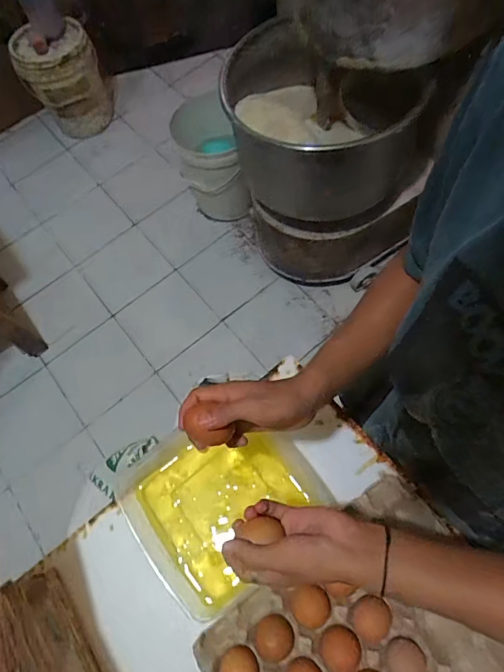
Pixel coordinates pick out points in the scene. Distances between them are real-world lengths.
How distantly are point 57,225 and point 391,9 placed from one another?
5.217ft

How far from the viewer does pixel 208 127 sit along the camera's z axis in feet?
5.166

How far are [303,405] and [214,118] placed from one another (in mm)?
1444

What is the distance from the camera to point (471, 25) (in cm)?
86.0

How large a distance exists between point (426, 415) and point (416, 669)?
11.37 inches

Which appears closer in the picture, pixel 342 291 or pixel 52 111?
pixel 342 291

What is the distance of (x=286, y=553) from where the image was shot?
1.235ft

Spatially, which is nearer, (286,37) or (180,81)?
(286,37)

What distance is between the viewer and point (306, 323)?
1.559 m

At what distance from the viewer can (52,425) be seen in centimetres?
145.1

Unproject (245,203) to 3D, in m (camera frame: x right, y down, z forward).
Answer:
(-0.024, -0.520, 1.683)

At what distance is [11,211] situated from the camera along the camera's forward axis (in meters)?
1.795

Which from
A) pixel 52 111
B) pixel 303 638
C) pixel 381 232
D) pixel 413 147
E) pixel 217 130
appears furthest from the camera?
pixel 52 111

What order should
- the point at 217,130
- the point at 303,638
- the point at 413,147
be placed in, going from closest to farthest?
the point at 303,638 < the point at 413,147 < the point at 217,130

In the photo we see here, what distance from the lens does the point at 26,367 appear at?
61.38 inches

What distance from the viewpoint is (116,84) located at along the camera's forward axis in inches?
80.12

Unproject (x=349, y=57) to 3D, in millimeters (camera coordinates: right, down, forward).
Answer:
(194, -553, 854)

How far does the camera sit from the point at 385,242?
1469 mm

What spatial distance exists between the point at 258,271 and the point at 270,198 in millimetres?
551

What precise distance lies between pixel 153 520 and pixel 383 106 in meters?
1.119

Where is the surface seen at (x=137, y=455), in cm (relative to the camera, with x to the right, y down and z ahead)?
(-30.2, 31.6, 113.6)

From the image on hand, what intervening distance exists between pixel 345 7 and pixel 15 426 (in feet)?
4.897

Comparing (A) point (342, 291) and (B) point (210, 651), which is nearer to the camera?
(B) point (210, 651)
